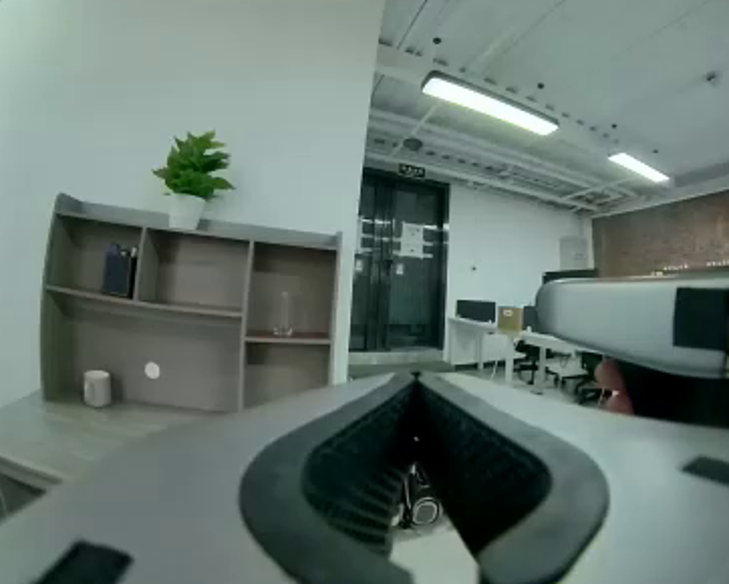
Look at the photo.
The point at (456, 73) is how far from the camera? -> Estimated at 76.7 in.
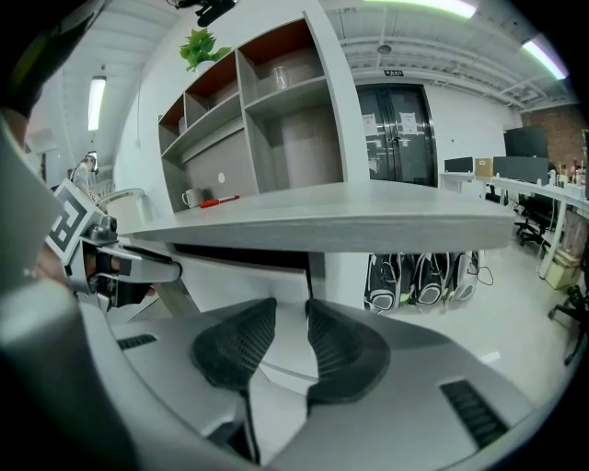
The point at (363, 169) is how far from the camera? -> Estimated at 15.5 in.
